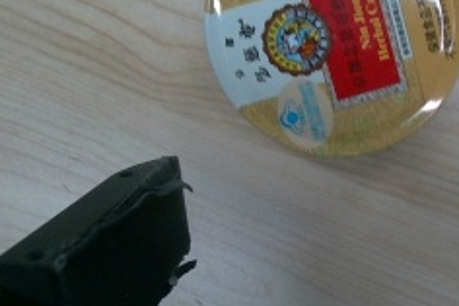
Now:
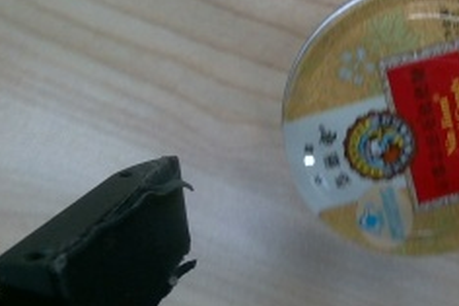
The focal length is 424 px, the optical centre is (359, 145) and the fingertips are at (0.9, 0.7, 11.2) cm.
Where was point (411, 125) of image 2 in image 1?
[325, 19]
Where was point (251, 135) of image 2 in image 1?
[188, 58]
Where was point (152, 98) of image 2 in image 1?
[93, 21]
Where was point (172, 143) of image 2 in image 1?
[111, 66]
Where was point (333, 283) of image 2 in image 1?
[270, 218]
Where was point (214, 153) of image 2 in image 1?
[153, 76]
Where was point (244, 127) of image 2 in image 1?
[181, 50]
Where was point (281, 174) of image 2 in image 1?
[214, 99]
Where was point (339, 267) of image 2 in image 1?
[270, 199]
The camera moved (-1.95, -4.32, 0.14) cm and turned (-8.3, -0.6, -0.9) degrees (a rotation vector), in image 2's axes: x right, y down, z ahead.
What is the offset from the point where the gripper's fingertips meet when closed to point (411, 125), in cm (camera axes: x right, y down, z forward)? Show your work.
Same point in image 1: (325, 19)
Lens distortion: small
Without the rotation = (325, 19) rotated by (8.3, 0.6, 0.9) degrees = (330, -52)
Shift in y = -52 - 125 = -177 px
Pixels from centre = -52 - 145 = -197 px
Depth = (focal length * move down - pixels from centre * move ahead) / shift = (424 * (-4.32) - (-197) * 0.14) / (-177) = (-1831.68 - (-27.58)) / (-177) = -1804.1 / (-177) = 10.2 cm
Right of the camera = (x - centre x) * depth / focal length = (411 - 359) * 10.2 / 424 = 1.3 cm
Down from the camera = (y - centre y) * depth / focal length = (125 - 145) * 10.2 / 424 = -0.5 cm
Offset = (right, down, depth) - fingertips = (1.3, -0.5, 10.2) - (0.9, 0.7, 11.2) = (0.4, -1.2, -1.0) cm
If I closed now, would that point be between the fingertips? maybe
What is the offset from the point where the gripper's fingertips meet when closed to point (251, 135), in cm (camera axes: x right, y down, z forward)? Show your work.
Same point in image 1: (188, 58)
Lens distortion: small
Without the rotation = (188, 58) rotated by (8.3, 0.6, 0.9) degrees = (188, -11)
Shift in y = -11 - 135 = -146 px
Pixels from centre = -11 - 145 = -156 px
Depth = (focal length * move down - pixels from centre * move ahead) / shift = (424 * (-4.32) - (-156) * 0.14) / (-146) = (-1831.68 - (-21.84)) / (-146) = -1809.84 / (-146) = 12.4 cm
Right of the camera = (x - centre x) * depth / focal length = (251 - 359) * 12.4 / 424 = -3.2 cm
Down from the camera = (y - centre y) * depth / focal length = (135 - 145) * 12.4 / 424 = -0.3 cm
Offset = (right, down, depth) - fingertips = (-3.2, -0.3, 12.4) - (0.9, 0.7, 11.2) = (-4.1, -1.0, 1.2) cm
If I closed now, would that point be between the fingertips? maybe
